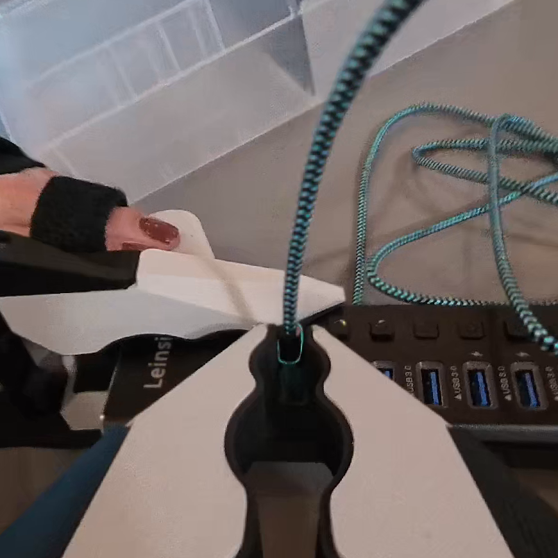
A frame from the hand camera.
Say which is nearer to the lens: the point at (462,303) or the point at (213,433). -> The point at (213,433).
Estimate the camera's range to the point at (524,448). In cm, please. -> Approximately 13.7 centimetres.
Compute the depth of the point at (247,403) in camera coordinates. In cm, please. -> Approximately 10.0 centimetres.
Which is farther away in this picture, the point at (97,94) or the point at (353,327)? -> The point at (97,94).
Report the depth value at the point at (172,299). In cm, please. -> Approximately 15.0 centimetres.
how far away is the point at (353,327) from the point at (97,94)
In cm, please. -> Approximately 17.0 centimetres.
